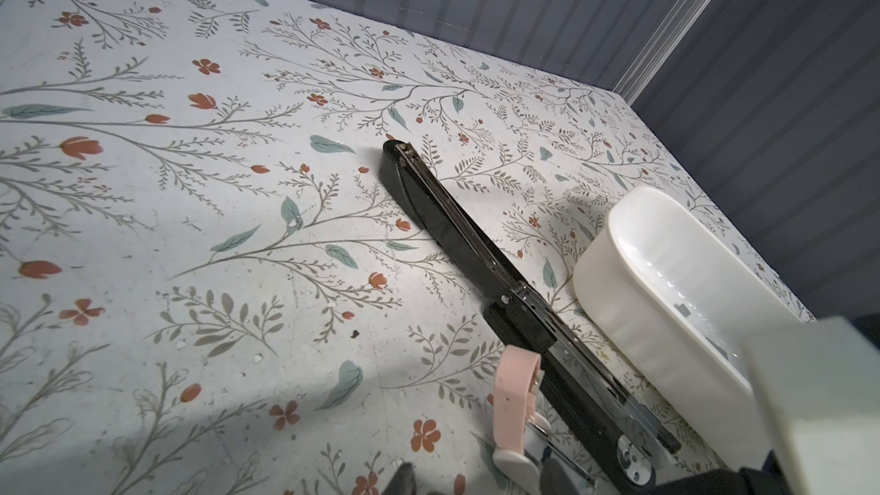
If this photo were converted to a disparity image with closer points shown lighter, which would be darker, the long black stapler at (444,211) or the small pink stapler at (515,397)?
1) the small pink stapler 2) the long black stapler
2) the long black stapler
Should a person facing the camera turn right to look at the white tub at (620,303)?
1) yes 2) no
2) no
When rendering a z-buffer whose values increase with distance from the camera, which has the smaller value, the long black stapler at (444,211) or the small pink stapler at (515,397)?
1) the long black stapler 2) the small pink stapler
2) the small pink stapler
If the photo is trimmed a little at a time from the top, which of the long black stapler at (444,211) or the small pink stapler at (515,397) gets cut off first?
1) the long black stapler 2) the small pink stapler
1) the long black stapler
